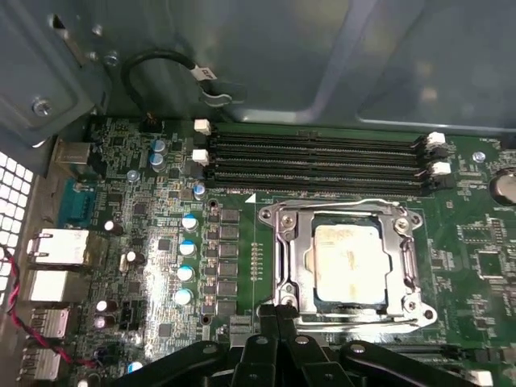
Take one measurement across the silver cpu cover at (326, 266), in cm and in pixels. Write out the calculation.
True size: about 8.2 cm
Endpoints: (275, 267), (416, 265)
Size in pixels = sqrt((416 - 275)^2 + (267 - 265)^2) = 141 px
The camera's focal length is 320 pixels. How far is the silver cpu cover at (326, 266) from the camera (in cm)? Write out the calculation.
Depth = focal length * true size / size in pixels = 320 * 8.2 / 141 = 18.6 cm
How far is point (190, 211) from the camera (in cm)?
19.1
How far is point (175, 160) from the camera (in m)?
0.201
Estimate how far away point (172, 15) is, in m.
0.140
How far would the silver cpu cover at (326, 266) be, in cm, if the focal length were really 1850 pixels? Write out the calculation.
Depth = focal length * true size / size in pixels = 1850 * 8.2 / 141 = 107.6 cm
